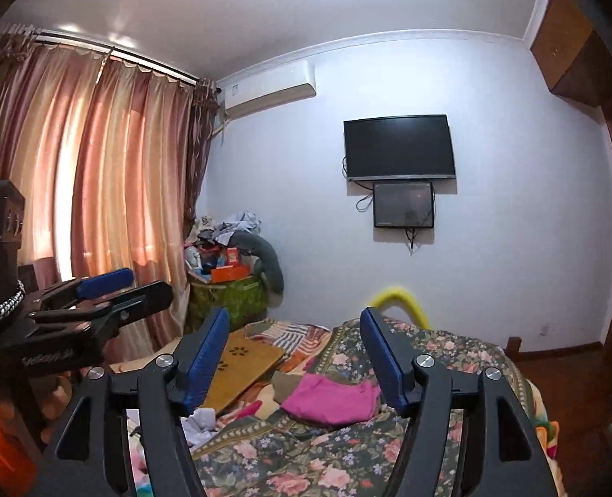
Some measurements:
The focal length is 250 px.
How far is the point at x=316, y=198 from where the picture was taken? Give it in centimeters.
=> I'd estimate 177.9cm.
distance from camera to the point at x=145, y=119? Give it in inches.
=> 57.5in or so.
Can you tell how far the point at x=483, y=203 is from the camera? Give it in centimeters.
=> Maybe 129.8cm.
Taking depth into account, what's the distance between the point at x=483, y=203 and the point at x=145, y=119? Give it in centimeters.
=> Looks like 250.9cm.
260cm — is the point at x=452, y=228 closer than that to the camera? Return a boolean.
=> True
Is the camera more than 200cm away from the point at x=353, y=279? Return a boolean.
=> False
